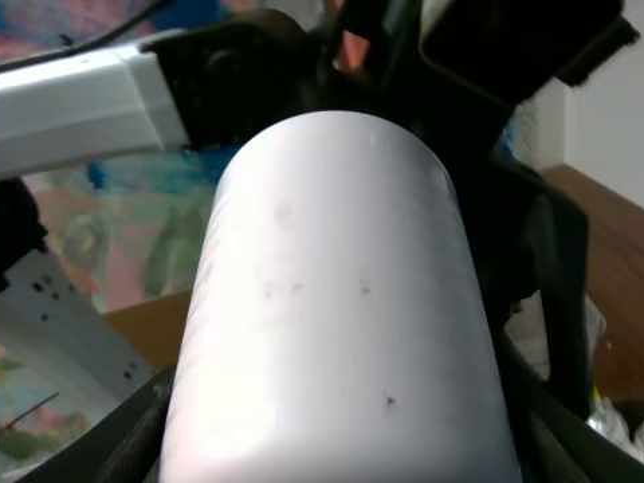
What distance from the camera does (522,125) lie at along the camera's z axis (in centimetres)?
92.0

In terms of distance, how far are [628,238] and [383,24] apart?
2.288 ft

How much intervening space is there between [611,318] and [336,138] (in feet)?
2.06

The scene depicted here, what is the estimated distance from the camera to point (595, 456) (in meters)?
0.06

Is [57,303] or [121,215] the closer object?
[57,303]

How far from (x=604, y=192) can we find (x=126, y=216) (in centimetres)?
97.2

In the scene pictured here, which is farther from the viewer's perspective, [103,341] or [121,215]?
[121,215]

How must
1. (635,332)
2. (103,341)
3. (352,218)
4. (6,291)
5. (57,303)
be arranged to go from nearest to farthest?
(352,218), (6,291), (57,303), (103,341), (635,332)

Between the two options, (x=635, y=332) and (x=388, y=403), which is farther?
(x=635, y=332)

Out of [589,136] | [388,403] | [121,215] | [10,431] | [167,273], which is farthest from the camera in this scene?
[10,431]

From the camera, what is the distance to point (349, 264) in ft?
0.24

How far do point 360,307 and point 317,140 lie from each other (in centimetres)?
4.2

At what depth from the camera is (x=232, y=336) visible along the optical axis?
0.07 metres

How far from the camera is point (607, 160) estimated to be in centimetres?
81.0

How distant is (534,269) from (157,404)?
0.12 metres

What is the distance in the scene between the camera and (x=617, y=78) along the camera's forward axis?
0.72 m

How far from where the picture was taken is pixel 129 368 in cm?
40.8

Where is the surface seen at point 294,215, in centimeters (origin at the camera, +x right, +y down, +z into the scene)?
(-0.5, -0.5, 8.3)

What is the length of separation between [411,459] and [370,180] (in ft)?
0.17

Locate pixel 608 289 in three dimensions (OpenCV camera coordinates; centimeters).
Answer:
(42.0, 7.0, 61.3)

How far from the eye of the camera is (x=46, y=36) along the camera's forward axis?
2.574ft

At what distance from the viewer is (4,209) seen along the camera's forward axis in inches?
12.50

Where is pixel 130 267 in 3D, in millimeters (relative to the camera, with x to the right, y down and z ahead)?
(-428, 59, 999)
